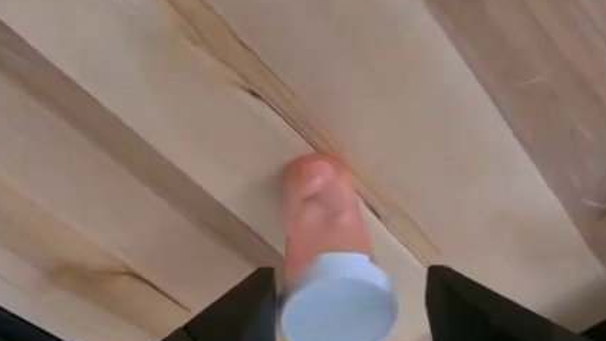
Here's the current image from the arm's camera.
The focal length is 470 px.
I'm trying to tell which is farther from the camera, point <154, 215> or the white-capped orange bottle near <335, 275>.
Point <154, 215>.
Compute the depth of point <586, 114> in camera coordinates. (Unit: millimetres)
149 mm.
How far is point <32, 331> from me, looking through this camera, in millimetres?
186 mm.
